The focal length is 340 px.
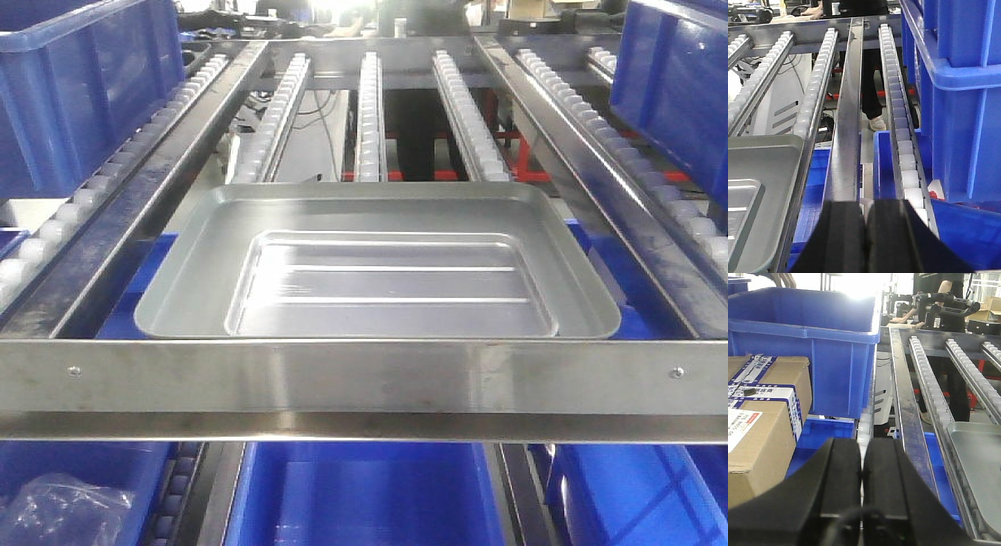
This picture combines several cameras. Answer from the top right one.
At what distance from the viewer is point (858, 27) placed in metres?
1.134

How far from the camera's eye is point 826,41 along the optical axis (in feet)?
3.473

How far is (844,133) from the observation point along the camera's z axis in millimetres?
518

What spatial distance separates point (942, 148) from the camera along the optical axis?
0.390 m

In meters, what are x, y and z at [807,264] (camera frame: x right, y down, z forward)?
(-0.014, 0.030, 0.082)

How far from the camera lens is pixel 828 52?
0.939 meters

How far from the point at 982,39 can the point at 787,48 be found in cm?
84.8

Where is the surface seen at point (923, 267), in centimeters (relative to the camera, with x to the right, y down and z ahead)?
(1.3, 2.9, 7.7)

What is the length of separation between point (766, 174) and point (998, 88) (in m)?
0.301

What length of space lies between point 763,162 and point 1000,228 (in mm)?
667

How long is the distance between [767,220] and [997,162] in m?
0.256

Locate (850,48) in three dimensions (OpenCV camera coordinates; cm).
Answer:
(-4.1, -24.8, 95.9)

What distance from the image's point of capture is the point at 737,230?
0.363 m

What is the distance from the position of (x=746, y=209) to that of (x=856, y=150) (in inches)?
6.35

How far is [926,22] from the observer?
0.419m

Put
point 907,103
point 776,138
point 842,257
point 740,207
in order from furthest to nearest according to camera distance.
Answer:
point 907,103 > point 776,138 > point 740,207 > point 842,257

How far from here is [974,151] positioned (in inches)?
14.07

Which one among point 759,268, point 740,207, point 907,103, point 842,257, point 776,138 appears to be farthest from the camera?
point 907,103

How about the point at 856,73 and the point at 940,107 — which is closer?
the point at 940,107

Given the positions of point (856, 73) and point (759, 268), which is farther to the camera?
point (856, 73)

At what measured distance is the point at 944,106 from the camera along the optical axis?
0.349 meters

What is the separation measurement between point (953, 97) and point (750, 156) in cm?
30.9

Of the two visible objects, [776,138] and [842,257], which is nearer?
[842,257]
